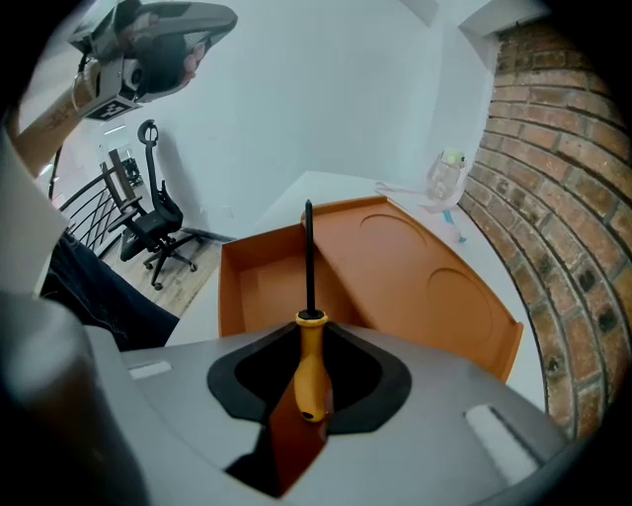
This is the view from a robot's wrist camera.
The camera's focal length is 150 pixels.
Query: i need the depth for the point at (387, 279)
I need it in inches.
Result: 4.7
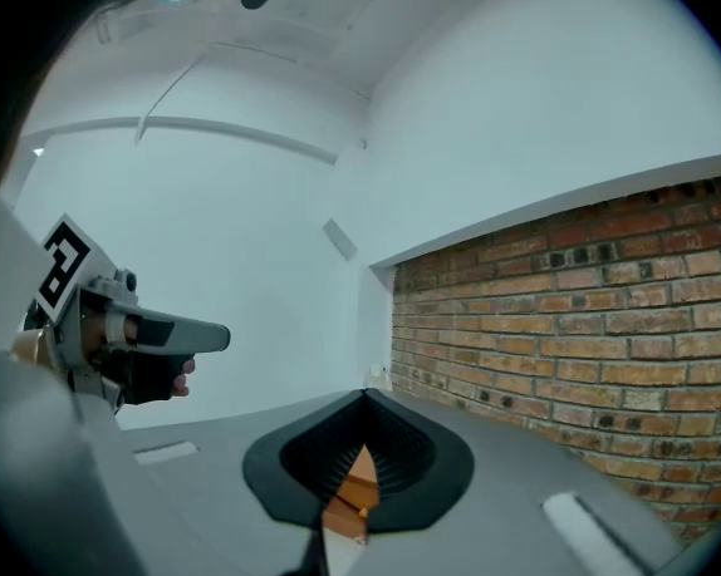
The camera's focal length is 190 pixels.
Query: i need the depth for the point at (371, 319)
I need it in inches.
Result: 36.8
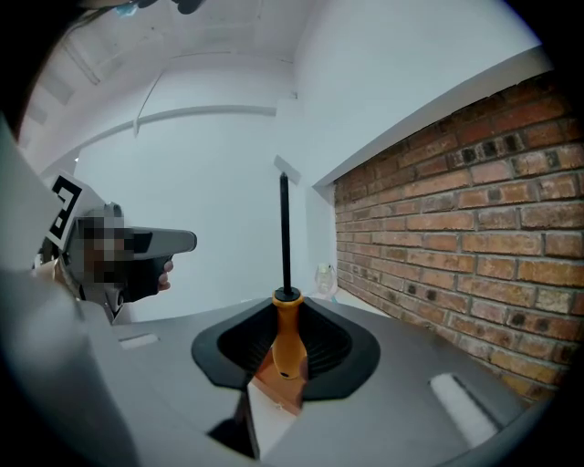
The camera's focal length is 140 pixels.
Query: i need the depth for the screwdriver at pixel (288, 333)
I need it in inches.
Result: 3.7
